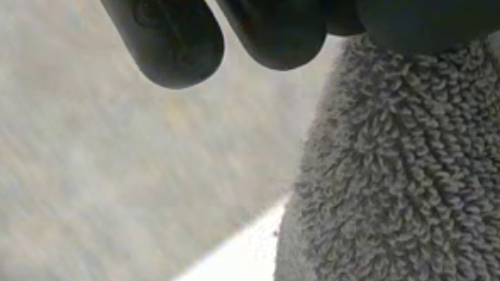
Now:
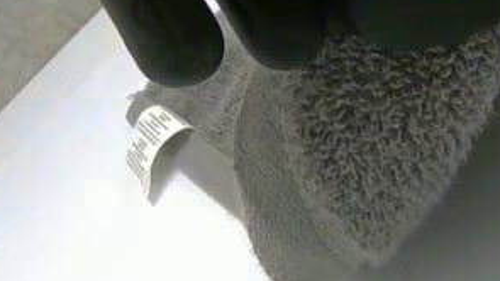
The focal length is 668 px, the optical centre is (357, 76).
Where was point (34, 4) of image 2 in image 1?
[214, 199]
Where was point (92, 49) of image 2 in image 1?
[260, 258]
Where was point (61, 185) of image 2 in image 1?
out of view
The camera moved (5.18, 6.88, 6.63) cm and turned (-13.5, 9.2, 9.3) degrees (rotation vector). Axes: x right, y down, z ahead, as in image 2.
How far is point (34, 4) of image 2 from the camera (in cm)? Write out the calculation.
Same point in image 1: (214, 199)
Lens distortion: small
With the camera's turn undone = (214, 199) rotated by (13.5, -9.2, -9.3) degrees = (111, 73)
Shift in x = 111 - 34 = 77 px
Pixels from centre = 111 - 357 = -246 px
Depth = (focal length * move right - pixels from centre * move ahead) / shift = (668 * 5.18 - (-246) * 6.63) / 77 = (3460.24 - (-1630.98)) / 77 = 5091.22 / 77 = 66.1 cm
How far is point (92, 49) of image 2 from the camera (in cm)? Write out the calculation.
Same point in image 1: (260, 258)
Lens distortion: small
With the camera's turn undone = (260, 258) rotated by (13.5, -9.2, -9.3) degrees = (171, 122)
Shift in x = 171 - 92 = 79 px
Pixels from centre = 171 - 357 = -186 px
Depth = (focal length * move right - pixels from centre * move ahead) / shift = (668 * 5.18 - (-186) * 6.63) / 79 = (3460.24 - (-1233.18)) / 79 = 4693.42 / 79 = 59.4 cm
